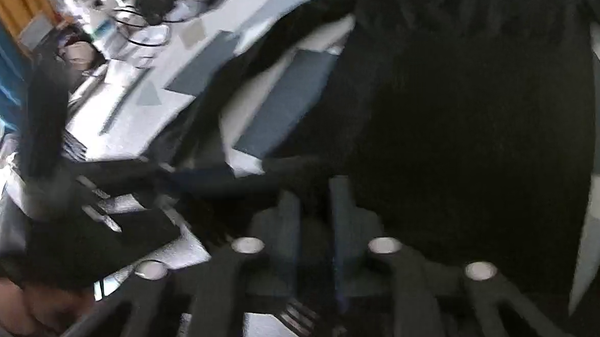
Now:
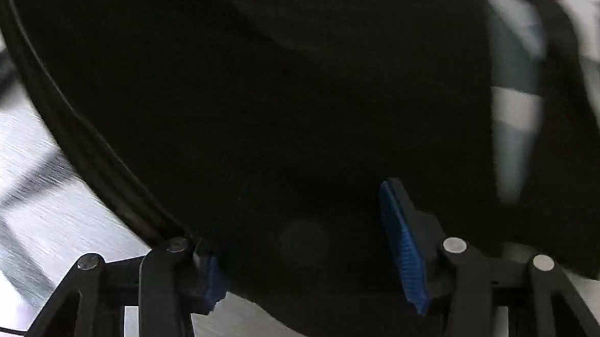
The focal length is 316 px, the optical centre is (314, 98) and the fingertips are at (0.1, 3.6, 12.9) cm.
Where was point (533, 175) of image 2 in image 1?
out of view
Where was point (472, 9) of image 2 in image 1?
[578, 82]
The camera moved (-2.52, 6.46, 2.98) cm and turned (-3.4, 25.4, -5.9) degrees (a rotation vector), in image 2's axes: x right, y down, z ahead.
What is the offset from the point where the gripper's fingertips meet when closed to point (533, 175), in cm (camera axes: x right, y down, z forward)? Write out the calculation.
Same point in image 1: out of view, so can't triangulate
Depth by eye ~ 14.0 cm
Right of the camera ~ 12.2 cm
Down from the camera ~ 4.3 cm
From the fingertips = (right, down, depth) - fingertips = (12.2, 4.3, 14.0) - (0.1, 3.6, 12.9) = (12.1, 0.7, 1.1) cm
Between the fingers? no
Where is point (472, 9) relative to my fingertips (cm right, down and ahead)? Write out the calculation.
Same point in image 1: (578, 82)
Lens distortion: too large to triangulate
Depth by eye ~ 22.3 cm
Right of the camera ~ 12.7 cm
Down from the camera ~ -7.2 cm
From the fingertips = (right, down, depth) - fingertips = (12.7, -7.2, 22.3) - (0.1, 3.6, 12.9) = (12.6, -10.8, 9.4) cm
Between the fingers? no
